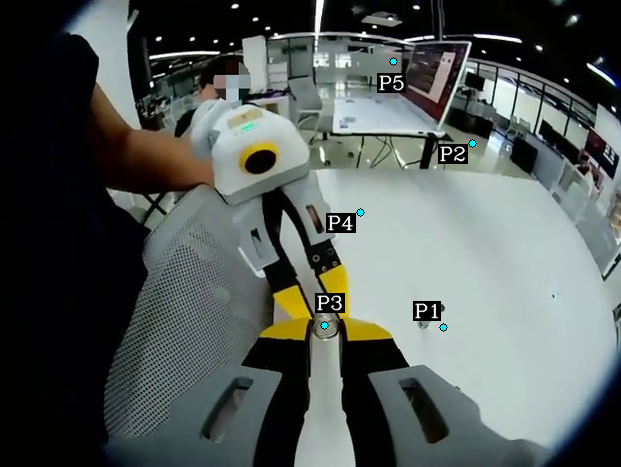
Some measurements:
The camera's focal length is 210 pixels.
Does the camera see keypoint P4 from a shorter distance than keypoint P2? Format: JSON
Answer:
{"estimate": true}
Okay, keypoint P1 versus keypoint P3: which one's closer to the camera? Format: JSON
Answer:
{"estimate": "keypoint P3"}
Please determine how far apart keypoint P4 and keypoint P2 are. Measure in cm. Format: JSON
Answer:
{"estimate_cm": 432.5}
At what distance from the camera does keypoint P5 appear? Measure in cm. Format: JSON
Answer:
{"estimate_cm": 349.1}
